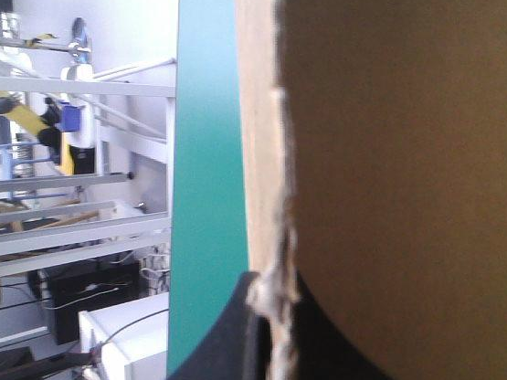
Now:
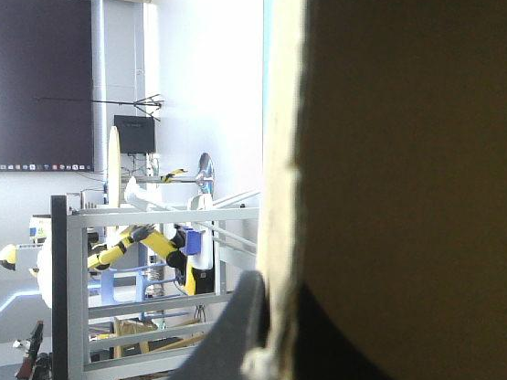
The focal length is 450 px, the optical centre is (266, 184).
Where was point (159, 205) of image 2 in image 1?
[27, 72]
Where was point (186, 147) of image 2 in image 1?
[54, 9]
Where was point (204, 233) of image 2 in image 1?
[83, 108]
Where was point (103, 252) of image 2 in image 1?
out of view
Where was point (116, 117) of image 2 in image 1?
out of view
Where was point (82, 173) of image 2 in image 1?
out of view
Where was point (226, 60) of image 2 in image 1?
out of view
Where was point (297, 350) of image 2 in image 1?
on the gripper
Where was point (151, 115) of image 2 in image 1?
out of view
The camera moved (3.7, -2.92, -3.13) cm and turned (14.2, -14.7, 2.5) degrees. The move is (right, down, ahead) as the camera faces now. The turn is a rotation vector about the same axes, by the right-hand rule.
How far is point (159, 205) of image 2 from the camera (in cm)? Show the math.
Match in image 1: (27, 72)
Lens distortion: small
Without the rotation = (27, 72) rotated by (-14.2, 14.7, -2.5) degrees = (163, 198)
Parallax in y = 198 - 205 = -7 px, too small to triangulate
Estimated depth ≈ 237.3 cm
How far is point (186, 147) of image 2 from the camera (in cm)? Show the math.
Match in image 1: (54, 9)
Lens distortion: small
Without the rotation = (54, 9) rotated by (-14.2, 14.7, -2.5) degrees = (186, 143)
Parallax in y = 143 - 147 = -4 px, too small to triangulate
Estimated depth ≈ 427.1 cm
